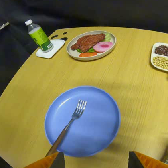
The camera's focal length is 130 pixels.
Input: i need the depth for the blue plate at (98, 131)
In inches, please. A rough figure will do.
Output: About 11 inches
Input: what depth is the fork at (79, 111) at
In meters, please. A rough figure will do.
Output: About 0.34 meters
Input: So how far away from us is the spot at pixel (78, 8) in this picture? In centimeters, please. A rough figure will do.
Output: About 61 centimeters
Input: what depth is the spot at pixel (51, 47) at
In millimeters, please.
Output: About 600 millimeters
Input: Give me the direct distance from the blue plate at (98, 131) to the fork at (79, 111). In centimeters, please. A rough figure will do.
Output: About 8 centimeters
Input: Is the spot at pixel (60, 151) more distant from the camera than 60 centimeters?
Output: Nope
